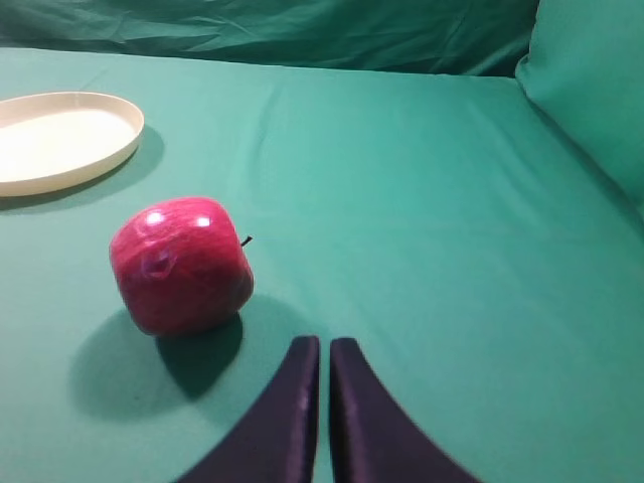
**Teleop here, how wide is the apple so I can set the jaws? Report lengths in centimeters. Answer in JSON.**
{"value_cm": 6.6}

**How far does the camera sit from the apple? Report lengths in centimeters. Answer in JSON.**
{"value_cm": 25.1}

**Range to the yellow plate? Report lengths in centimeters. Answer in JSON.**
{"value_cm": 48.3}

